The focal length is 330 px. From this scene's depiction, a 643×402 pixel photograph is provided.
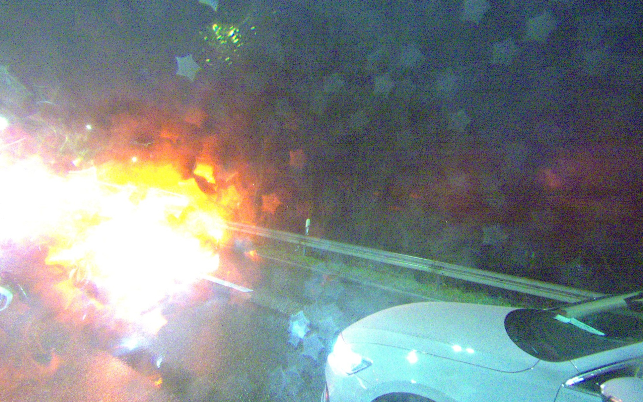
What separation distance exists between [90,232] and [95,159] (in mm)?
37328

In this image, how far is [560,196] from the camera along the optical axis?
13389mm

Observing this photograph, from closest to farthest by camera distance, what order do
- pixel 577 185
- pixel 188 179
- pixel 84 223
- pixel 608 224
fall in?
pixel 84 223
pixel 577 185
pixel 608 224
pixel 188 179

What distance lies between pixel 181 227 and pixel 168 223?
325 mm

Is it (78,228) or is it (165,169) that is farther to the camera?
(165,169)

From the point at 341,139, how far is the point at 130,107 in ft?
99.3

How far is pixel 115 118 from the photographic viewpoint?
112ft

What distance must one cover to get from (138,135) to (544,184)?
38496mm

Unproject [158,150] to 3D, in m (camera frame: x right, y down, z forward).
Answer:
(-11.26, -3.91, 22.61)

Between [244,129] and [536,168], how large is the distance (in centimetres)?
1301

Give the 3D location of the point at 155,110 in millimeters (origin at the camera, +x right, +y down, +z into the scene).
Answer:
(-20250, -11541, 39870)

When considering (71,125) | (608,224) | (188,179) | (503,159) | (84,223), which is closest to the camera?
(84,223)

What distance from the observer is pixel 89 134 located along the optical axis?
3487 cm

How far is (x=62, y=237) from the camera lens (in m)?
4.86

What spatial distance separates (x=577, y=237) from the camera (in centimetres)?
1241

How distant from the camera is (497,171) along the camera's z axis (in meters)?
26.8

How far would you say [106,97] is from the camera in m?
38.0

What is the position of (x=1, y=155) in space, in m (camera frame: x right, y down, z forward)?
(-8.11, -1.31, 8.33)

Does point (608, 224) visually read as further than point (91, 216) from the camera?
Yes

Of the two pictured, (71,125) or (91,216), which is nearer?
(91,216)

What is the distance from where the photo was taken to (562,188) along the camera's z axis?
1351 centimetres

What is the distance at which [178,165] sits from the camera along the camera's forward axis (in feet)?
72.9

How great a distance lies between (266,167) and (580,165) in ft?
46.2
